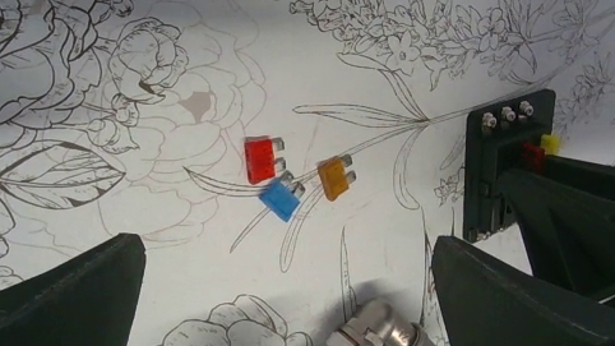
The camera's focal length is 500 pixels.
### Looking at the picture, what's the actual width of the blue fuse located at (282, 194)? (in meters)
approx. 0.018 m

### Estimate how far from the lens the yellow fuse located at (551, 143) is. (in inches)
approx. 11.3 in

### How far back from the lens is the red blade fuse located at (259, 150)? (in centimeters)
approx. 22.4 cm

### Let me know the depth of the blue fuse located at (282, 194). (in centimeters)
approx. 23.7 cm

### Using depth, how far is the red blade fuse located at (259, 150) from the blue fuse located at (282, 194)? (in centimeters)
approx. 2.6 cm

